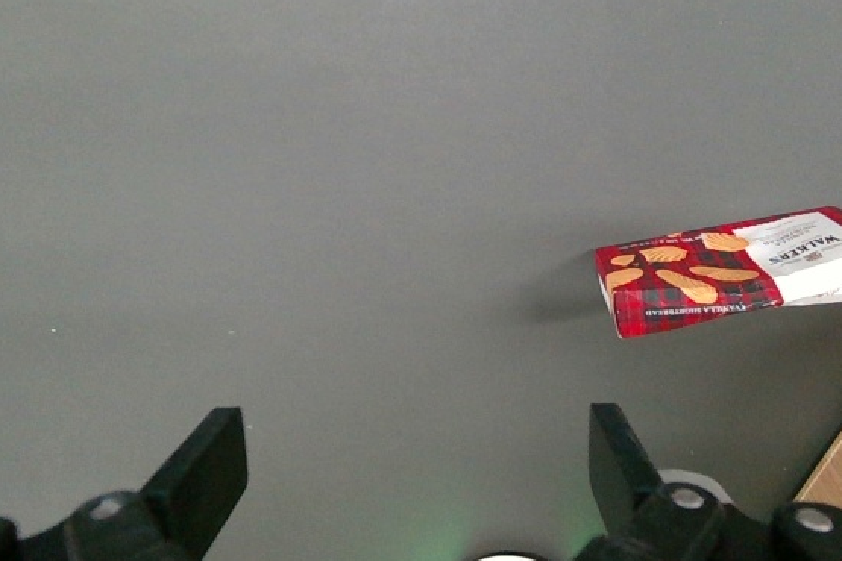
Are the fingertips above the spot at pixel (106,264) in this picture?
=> no
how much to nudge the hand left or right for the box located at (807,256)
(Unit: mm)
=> 285mm to the right
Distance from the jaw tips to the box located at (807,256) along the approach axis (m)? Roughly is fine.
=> 0.29m
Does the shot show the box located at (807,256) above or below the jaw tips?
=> above
